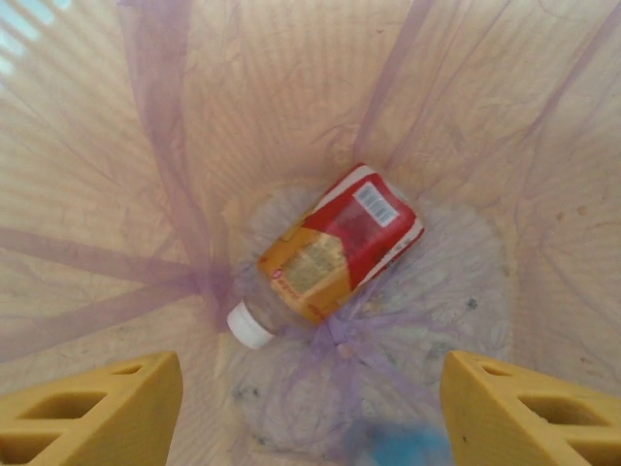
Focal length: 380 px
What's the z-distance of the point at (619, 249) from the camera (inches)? 6.5 in
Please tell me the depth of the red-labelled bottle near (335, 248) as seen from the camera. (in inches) 8.4 in
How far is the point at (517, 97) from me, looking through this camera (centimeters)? 15.3 cm
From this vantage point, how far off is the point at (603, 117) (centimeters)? 14.2 cm
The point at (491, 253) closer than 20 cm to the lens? no
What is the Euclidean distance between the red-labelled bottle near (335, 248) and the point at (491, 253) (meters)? 0.124 m
